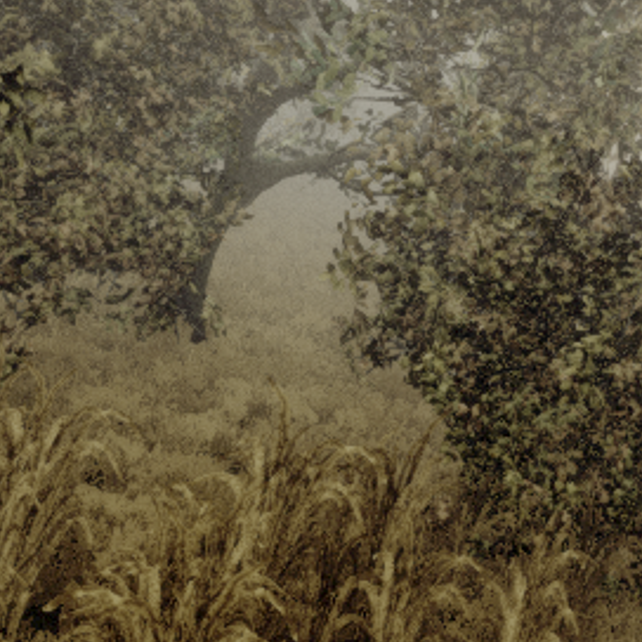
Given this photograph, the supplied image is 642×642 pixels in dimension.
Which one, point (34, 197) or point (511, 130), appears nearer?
point (511, 130)

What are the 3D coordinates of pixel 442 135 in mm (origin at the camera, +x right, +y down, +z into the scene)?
(1247, -1903, 7432)

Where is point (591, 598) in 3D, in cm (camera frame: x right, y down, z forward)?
(232, 232, 644)

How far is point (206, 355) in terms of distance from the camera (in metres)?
10.0

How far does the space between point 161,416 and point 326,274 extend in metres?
2.41

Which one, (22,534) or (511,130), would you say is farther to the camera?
(511,130)

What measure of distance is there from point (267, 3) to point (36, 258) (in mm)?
3771

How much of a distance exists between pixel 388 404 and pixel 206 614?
5.78 meters

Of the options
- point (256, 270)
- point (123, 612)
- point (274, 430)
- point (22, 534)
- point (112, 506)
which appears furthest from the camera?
point (256, 270)

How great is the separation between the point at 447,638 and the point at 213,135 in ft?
18.7

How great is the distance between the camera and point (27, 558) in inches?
223

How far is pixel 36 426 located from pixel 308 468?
5.73 ft

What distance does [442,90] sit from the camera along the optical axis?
6635mm

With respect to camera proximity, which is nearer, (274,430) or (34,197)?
(34,197)

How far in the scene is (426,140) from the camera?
7418mm

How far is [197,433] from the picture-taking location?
8544 millimetres

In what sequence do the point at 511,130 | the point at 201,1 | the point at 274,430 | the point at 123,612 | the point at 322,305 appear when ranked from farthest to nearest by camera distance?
the point at 322,305, the point at 274,430, the point at 201,1, the point at 511,130, the point at 123,612

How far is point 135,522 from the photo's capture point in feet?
20.5

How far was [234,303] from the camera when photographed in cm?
1267

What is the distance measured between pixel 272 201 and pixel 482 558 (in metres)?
23.0

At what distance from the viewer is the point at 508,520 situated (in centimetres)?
609

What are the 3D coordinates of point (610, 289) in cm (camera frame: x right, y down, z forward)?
(230, -26, 572)

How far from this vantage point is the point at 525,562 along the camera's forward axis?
6013mm
